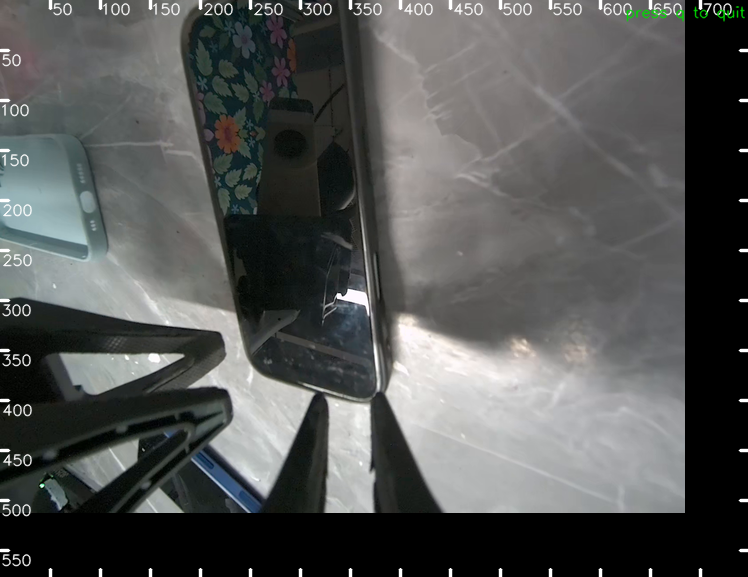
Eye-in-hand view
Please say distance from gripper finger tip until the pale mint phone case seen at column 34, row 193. From the end effector fingertips to the pale mint phone case seen at column 34, row 193 it is 26.5 centimetres.
